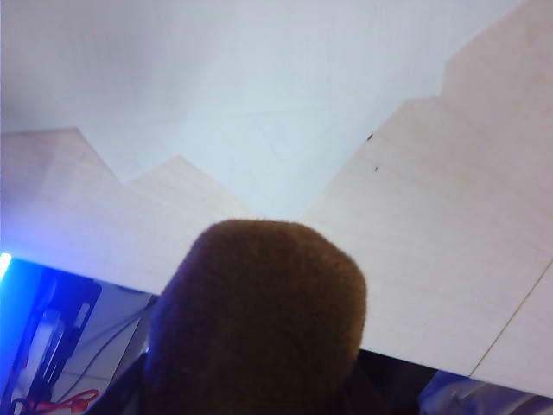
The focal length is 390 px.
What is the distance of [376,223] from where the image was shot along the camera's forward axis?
0.929ft

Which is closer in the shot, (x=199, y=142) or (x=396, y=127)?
(x=199, y=142)

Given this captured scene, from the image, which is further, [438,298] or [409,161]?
[438,298]

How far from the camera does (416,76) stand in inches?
9.81

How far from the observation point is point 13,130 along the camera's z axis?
0.643 feet

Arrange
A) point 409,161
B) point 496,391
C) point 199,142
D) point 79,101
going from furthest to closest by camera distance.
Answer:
1. point 496,391
2. point 409,161
3. point 199,142
4. point 79,101

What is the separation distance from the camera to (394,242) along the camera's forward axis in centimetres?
29.5

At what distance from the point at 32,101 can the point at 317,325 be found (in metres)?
0.186

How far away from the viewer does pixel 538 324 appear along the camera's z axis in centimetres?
38.9

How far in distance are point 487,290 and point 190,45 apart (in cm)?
31.1

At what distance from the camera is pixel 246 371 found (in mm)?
81

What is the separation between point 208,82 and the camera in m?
0.214

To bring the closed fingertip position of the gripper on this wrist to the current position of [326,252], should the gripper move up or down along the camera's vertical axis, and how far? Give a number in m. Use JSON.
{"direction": "up", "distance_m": 0.026}

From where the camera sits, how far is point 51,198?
21.3cm

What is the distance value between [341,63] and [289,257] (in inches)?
6.79

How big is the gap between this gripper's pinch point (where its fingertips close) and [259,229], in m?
0.032

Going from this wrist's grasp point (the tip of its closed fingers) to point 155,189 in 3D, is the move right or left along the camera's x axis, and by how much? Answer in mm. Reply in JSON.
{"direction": "left", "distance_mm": 64}

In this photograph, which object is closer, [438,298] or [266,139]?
[266,139]

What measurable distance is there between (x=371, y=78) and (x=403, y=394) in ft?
1.736

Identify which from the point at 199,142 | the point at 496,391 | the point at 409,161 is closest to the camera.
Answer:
the point at 199,142

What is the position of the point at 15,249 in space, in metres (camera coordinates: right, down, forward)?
(-0.146, 0.024, 0.217)

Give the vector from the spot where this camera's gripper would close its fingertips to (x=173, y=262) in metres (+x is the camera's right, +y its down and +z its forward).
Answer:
(-0.059, -0.002, 0.152)

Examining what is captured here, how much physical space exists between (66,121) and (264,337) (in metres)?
0.174

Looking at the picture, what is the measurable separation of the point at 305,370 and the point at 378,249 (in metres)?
0.221

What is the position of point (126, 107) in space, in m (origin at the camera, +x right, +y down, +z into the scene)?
(-0.081, -0.052, 0.207)

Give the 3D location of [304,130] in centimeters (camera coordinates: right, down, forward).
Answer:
(1.4, -4.7, 24.0)

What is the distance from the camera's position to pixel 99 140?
20.9cm
